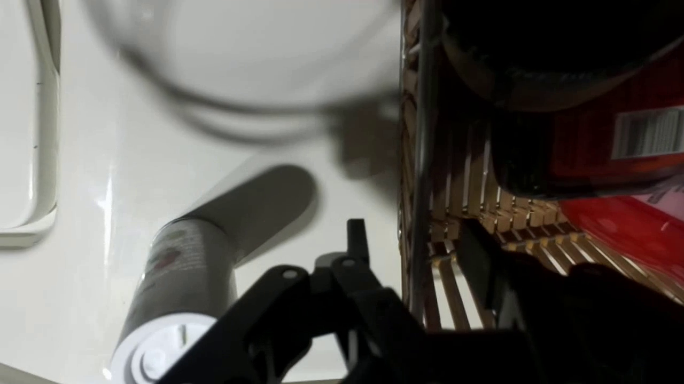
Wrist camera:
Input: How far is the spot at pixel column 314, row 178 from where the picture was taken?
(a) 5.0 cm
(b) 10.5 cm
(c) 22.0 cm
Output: c
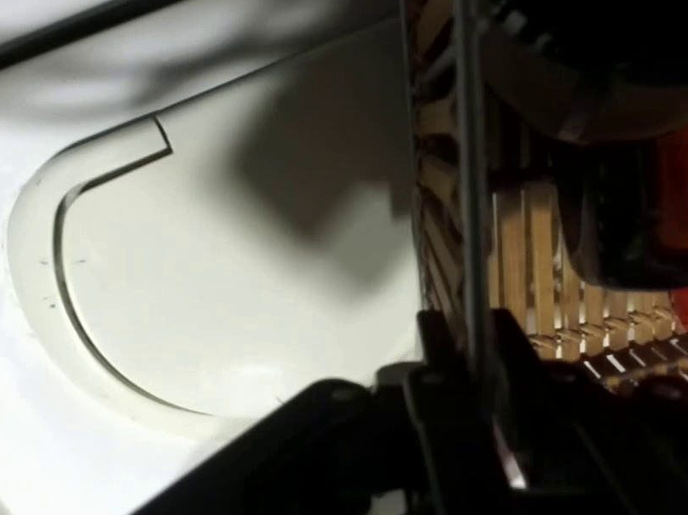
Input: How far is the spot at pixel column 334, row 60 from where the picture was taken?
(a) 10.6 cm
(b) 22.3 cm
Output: b
